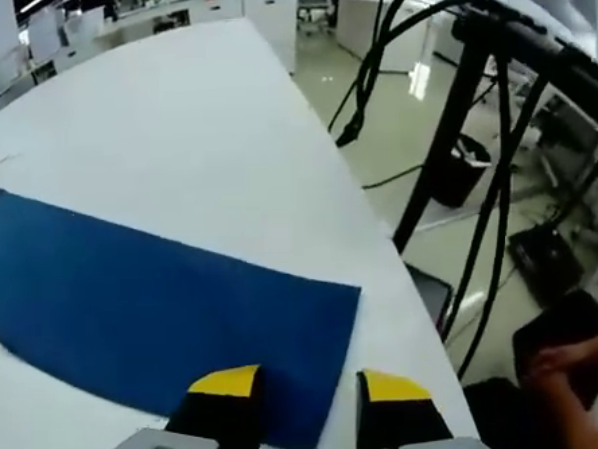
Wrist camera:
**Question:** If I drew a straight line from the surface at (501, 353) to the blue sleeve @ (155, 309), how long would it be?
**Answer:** Roughly 111.9 cm

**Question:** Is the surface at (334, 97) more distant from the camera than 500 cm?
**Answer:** No

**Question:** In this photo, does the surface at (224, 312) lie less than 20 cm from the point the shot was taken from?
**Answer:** Yes

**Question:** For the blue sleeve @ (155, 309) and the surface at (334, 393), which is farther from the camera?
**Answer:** The blue sleeve @ (155, 309)

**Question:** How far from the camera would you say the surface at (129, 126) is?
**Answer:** Roughly 27.8 cm

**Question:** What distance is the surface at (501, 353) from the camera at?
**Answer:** Roughly 77.2 cm

